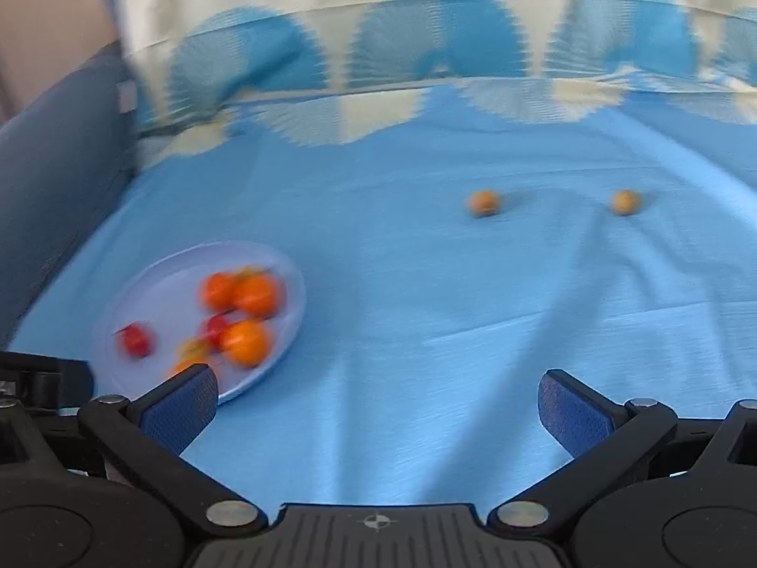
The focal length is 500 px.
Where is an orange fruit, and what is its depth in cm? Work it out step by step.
Location: (246, 341)
Edge pixels: (230, 327), (265, 357)
Apparent size = √((265 - 230)² + (357 - 327)²) = 46 px
True size ≈ 3.7 cm
Distance = focal length × true size / apparent size = 500 × 3.7 / 46 = 40.2 cm
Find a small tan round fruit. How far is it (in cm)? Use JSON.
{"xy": [627, 201], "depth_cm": 44.8}
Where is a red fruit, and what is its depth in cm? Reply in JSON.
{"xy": [136, 341], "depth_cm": 39.4}
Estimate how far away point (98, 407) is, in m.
0.083
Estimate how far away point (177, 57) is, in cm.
66.2
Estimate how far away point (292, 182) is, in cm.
58.1
